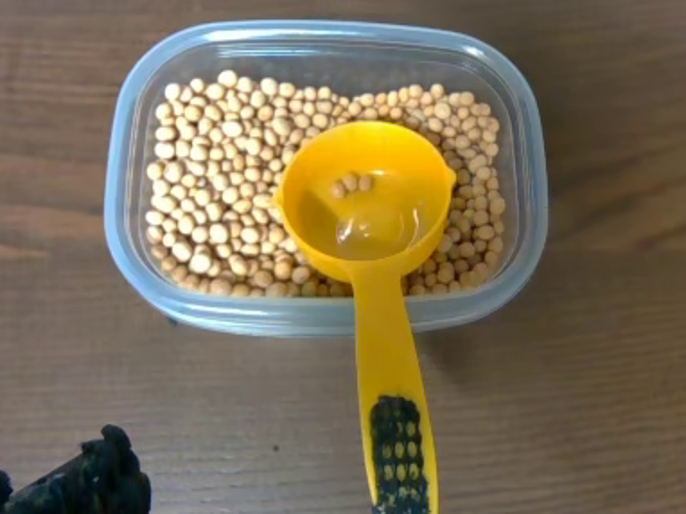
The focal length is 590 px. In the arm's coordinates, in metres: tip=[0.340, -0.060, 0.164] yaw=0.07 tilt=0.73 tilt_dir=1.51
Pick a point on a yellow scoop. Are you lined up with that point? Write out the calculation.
Yellow scoop: pixel (365, 209)
Spot straight below the gripper: (379, 456)
Gap right in the picture ~ -0.006 m
Gap up in the picture ~ 0.097 m
Picture right, in the arm's axes = (cos(yaw), sin(yaw)) = (cos(0.07), sin(0.07)) = (0.998, 0.070)
Picture up, in the arm's axes = (-sin(yaw), cos(yaw)) = (-0.070, 0.998)
Move = gap right * picture right + gap up * picture up = -0.006 * (0.998, 0.070) + 0.097 * (-0.070, 0.998) = (-0.013, 0.096) m
New position = tip + move = (0.340, -0.060) + (-0.013, 0.096) = (0.327, 0.036) m
Distance to move = sqrt((-0.013)**2 + 0.096**2) = 0.097 m
Lined up (within 0.02 m)? 0.097 >= 0.02, so no
